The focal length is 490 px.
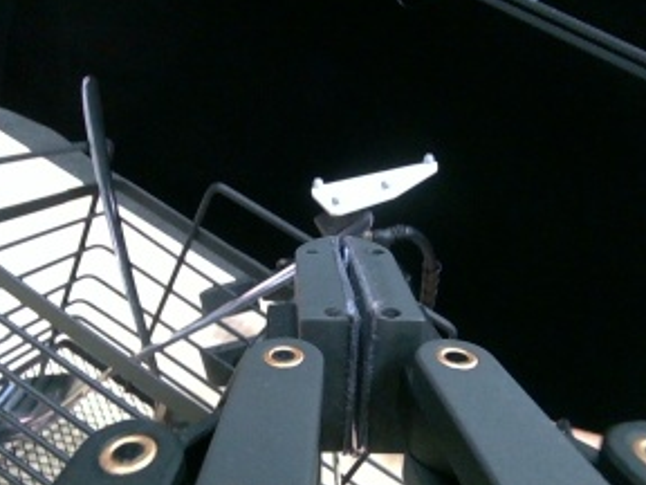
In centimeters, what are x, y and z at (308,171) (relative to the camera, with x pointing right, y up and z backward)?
(-3.9, 18.0, -124.4)

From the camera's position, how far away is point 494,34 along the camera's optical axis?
1.010 metres

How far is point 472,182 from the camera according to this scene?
112.7 cm

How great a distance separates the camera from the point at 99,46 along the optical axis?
1306mm

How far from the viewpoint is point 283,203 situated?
4.251 ft

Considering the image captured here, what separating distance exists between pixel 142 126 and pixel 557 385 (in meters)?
1.291

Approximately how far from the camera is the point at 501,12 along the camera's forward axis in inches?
38.25

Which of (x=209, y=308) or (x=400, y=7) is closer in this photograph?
(x=209, y=308)

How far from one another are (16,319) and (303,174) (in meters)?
1.007

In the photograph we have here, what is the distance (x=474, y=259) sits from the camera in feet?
3.888

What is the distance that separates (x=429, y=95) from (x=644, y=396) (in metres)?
0.866

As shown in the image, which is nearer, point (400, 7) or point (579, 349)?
point (400, 7)

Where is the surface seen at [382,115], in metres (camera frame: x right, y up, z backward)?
(0.136, 0.294, -1.141)

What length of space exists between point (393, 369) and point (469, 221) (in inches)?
44.38

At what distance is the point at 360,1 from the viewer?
107.0cm

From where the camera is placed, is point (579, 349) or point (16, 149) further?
point (579, 349)

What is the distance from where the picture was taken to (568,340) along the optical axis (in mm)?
1184
